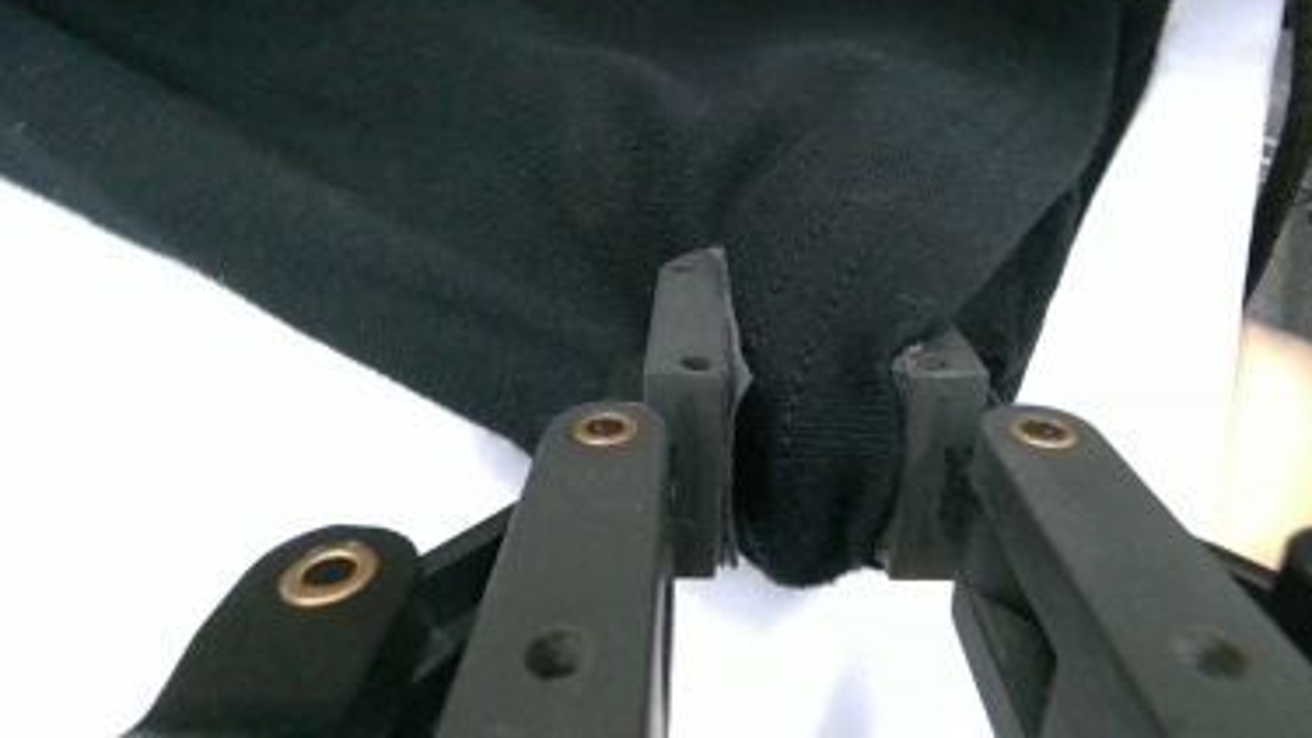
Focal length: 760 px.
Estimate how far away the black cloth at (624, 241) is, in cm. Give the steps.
Actual size: about 19.5 cm
Opposite edges: (128, 237), (1066, 245)
Apparent size = sqrt((1066 - 128)^2 + (245 - 237)^2) = 938 px
Depth = focal length * actual size / apparent size = 760 * 19.5 / 938 = 15.8 cm
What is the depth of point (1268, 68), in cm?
19.0
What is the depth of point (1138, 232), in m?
0.164
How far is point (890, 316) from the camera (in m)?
0.097
